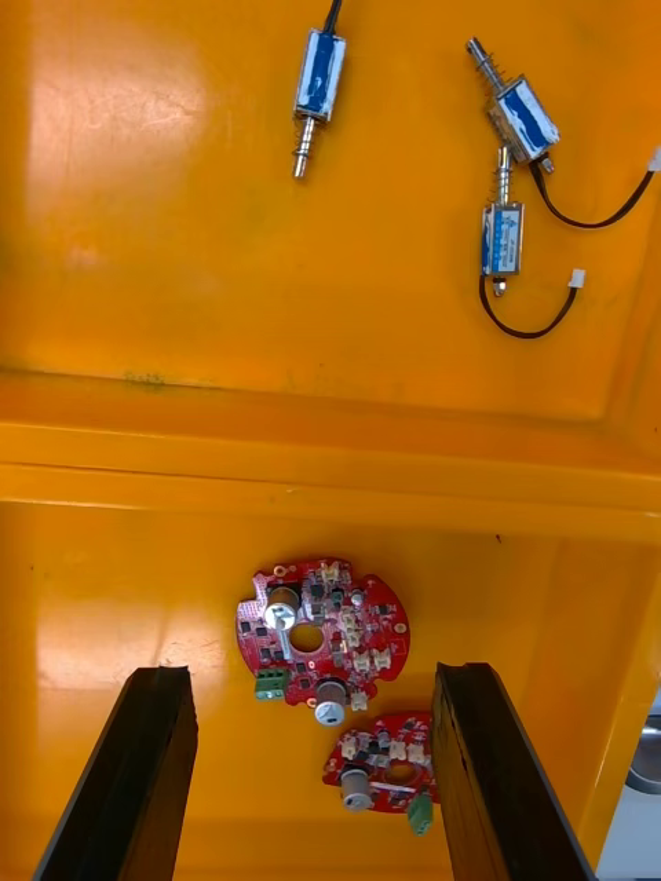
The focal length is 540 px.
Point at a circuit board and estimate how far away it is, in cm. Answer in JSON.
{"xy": [364, 631], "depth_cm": 28.1}
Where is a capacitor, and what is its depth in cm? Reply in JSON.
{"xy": [354, 785], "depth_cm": 30.7}
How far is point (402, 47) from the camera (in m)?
0.22
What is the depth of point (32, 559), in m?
0.27
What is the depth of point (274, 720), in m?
0.31
